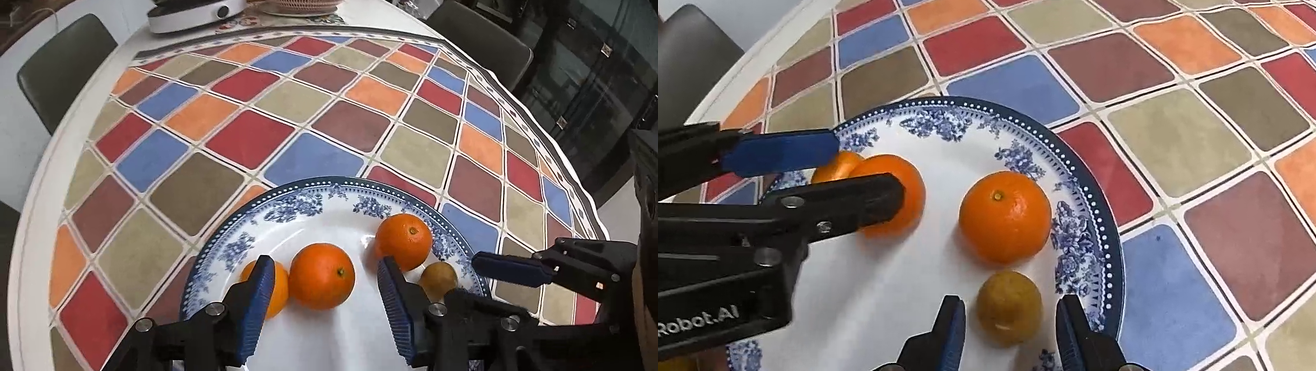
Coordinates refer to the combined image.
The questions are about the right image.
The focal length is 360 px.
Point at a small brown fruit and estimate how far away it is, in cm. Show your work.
Location: (1009, 313)
Edge pixels: (1000, 271), (1018, 344)
Size in the image = √((1018 − 1000)² + (344 − 271)²) = 75 px
True size ≈ 2.9 cm
Depth = focal length × true size / size in the image = 360 × 2.9 / 75 = 13.9 cm
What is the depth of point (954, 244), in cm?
17.0
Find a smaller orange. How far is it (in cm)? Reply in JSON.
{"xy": [836, 165], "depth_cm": 17.2}
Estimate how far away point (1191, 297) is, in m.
0.144
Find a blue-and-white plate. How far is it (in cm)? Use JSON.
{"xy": [888, 285], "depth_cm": 16.4}
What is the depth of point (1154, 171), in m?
0.179
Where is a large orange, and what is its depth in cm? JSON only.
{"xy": [914, 204], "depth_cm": 16.2}
